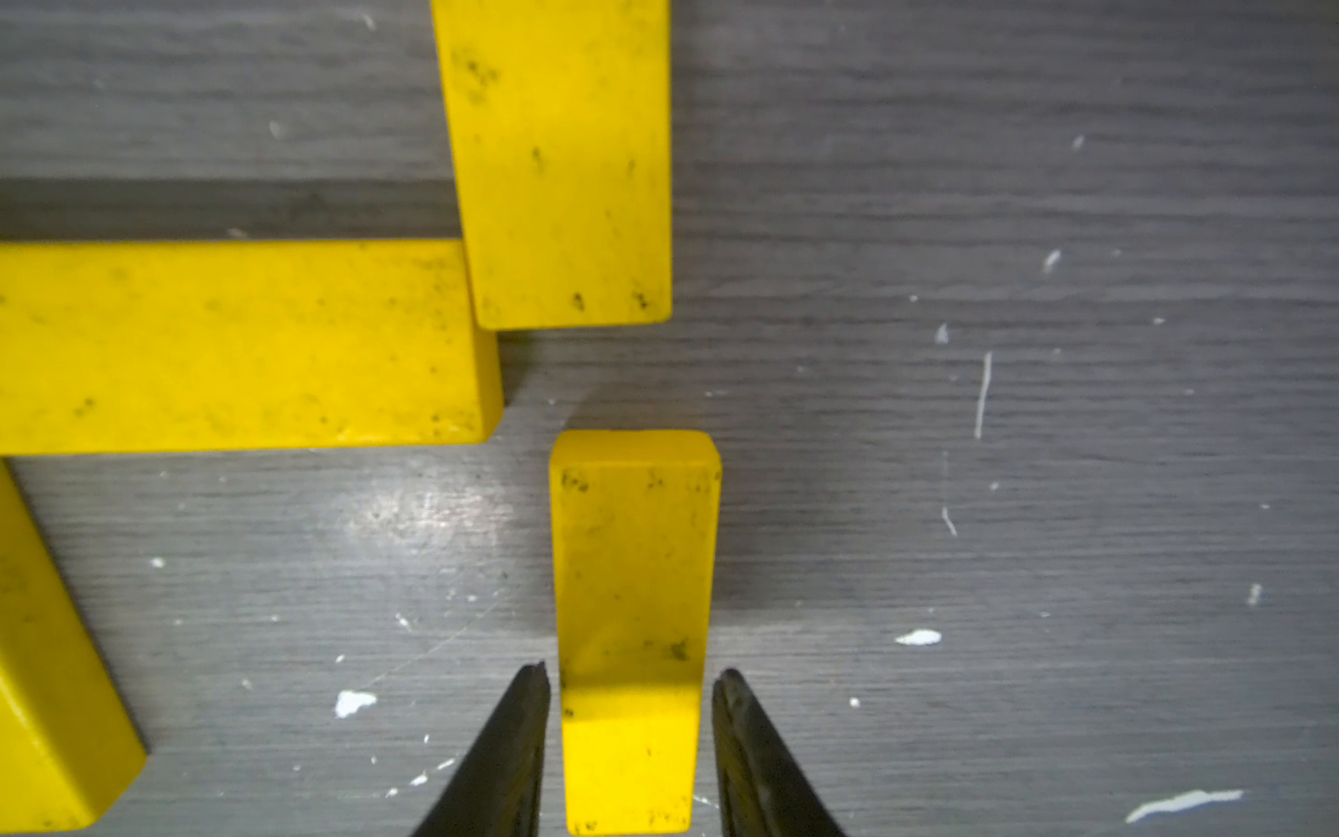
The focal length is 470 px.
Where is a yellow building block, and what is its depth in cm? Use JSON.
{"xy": [634, 486], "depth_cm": 7.5}
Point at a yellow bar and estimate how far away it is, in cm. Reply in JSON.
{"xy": [230, 344], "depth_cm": 6.8}
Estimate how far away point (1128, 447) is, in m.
0.095
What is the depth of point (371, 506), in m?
0.093
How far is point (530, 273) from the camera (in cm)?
6.6
